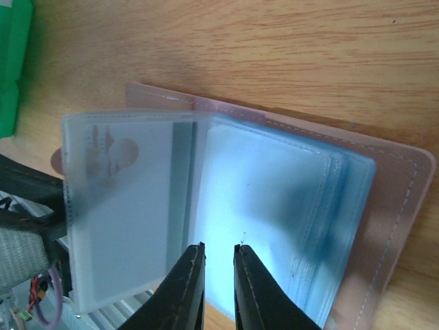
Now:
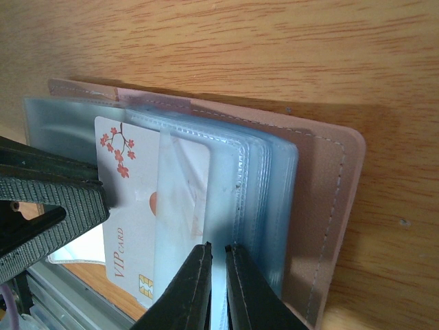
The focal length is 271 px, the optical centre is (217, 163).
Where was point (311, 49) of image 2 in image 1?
[379, 72]
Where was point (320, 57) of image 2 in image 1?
[386, 80]
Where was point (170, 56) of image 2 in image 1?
[243, 71]
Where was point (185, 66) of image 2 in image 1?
[257, 80]
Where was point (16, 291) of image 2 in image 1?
[60, 275]
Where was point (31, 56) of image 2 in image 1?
[107, 63]
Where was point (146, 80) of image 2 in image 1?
[217, 90]
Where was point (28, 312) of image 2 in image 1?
[67, 295]
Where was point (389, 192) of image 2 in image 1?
out of view
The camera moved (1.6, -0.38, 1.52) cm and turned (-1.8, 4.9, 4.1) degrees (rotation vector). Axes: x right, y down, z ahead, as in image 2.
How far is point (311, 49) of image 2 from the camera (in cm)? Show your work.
In image 1: (379, 72)
Lens distortion: small
With the camera's turn undone = (379, 72) rotated by (1.8, -4.9, -4.1) degrees = (344, 57)
Parallax in x = 344 − 311 = 33 px
Pixels from centre = 344 − 217 = 127 px
Depth = (focal length × move right − pixels from centre × move ahead) / parallax = (271 × 1.6 − 127 × 1.52) / 33 = (433.6 − 193.04) / 33 = 240.56 / 33 = 7.3 cm
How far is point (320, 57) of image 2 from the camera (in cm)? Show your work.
In image 1: (386, 80)
Lens distortion: small
With the camera's turn undone = (386, 80) rotated by (1.8, -4.9, -4.1) degrees = (351, 64)
Parallax in x = 351 − 320 = 31 px
Pixels from centre = 351 − 217 = 134 px
Depth = (focal length × move right − pixels from centre × move ahead) / parallax = (271 × 1.6 − 134 × 1.52) / 31 = (433.6 − 203.68) / 31 = 229.92 / 31 = 7.4 cm
